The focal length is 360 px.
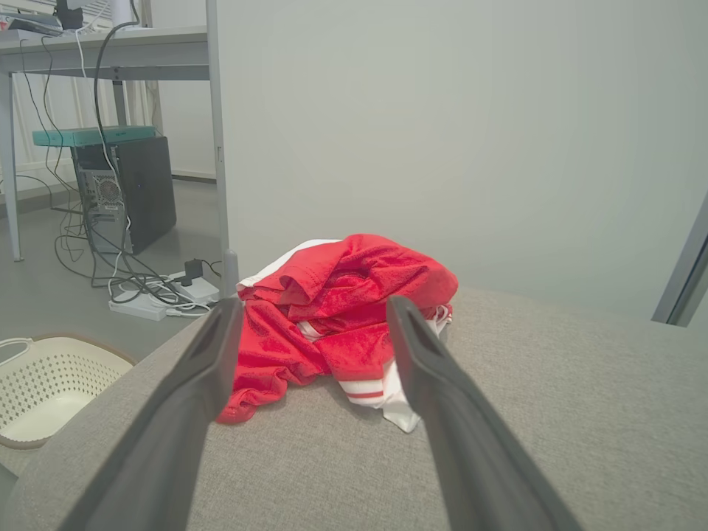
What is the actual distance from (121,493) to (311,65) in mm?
793

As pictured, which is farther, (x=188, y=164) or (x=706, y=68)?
(x=188, y=164)

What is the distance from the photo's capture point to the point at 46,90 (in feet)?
6.25

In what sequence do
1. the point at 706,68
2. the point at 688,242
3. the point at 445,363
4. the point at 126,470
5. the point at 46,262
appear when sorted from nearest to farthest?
the point at 126,470, the point at 445,363, the point at 706,68, the point at 688,242, the point at 46,262

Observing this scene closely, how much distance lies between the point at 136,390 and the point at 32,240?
182.8 cm

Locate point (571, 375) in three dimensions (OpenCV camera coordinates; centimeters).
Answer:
(19.1, 9.6, 34.1)

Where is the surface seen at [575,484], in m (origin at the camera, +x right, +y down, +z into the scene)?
(0.140, 0.139, 0.244)

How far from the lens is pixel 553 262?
756mm

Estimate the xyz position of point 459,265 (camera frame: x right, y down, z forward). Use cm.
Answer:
(22.3, -0.2, 80.6)

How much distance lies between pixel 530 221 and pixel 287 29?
60.6cm

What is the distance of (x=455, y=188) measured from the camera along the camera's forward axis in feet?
2.45

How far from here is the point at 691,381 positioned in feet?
1.12

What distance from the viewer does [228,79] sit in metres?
0.75

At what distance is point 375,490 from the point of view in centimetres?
23.5

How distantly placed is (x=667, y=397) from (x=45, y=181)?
2783mm

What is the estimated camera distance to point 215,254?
1.56 metres

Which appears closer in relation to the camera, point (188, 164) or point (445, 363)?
point (445, 363)

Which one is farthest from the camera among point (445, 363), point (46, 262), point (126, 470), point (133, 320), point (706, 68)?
point (46, 262)

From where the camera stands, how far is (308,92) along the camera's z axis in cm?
73.5

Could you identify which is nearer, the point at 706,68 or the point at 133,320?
the point at 706,68

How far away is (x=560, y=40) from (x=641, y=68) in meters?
0.14

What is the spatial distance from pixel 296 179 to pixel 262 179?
86mm

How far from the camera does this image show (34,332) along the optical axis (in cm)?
93.9
